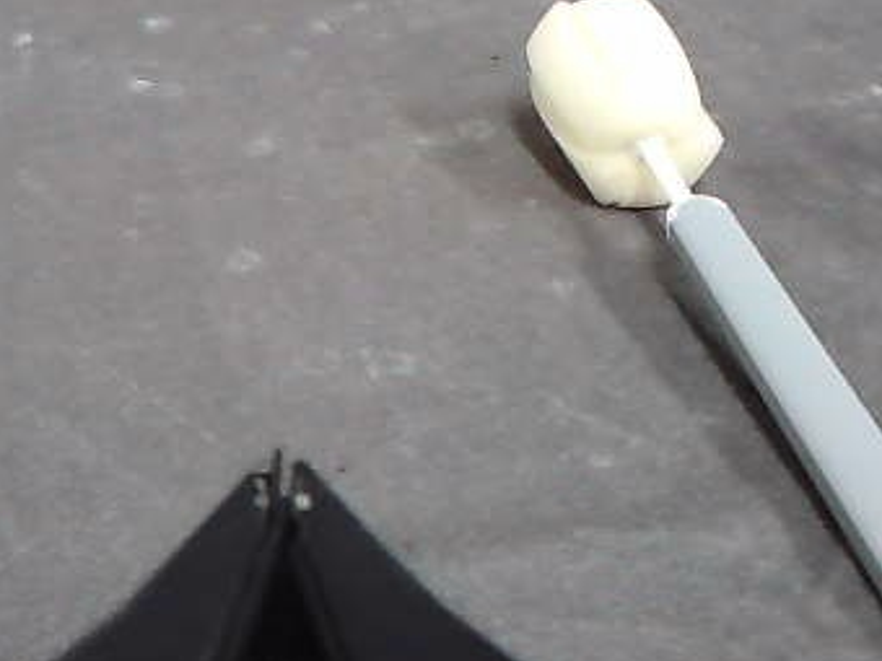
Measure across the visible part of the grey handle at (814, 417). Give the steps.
Real size ≈ 1.9 cm
Edges: (789, 435), (854, 392)
Apparent size = √((854 − 789)² + (435 − 392)²) = 78 px
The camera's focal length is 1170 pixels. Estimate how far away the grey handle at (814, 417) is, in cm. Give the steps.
Distance from the camera = focal length × real size / apparent size = 1170 × 1.9 / 78 = 28.5 cm
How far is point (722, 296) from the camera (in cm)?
33.5
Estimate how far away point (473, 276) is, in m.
0.385
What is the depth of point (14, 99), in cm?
51.6
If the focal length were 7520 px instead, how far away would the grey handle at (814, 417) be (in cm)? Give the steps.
Distance from the camera = focal length × real size / apparent size = 7520 × 1.9 / 78 = 183.2 cm
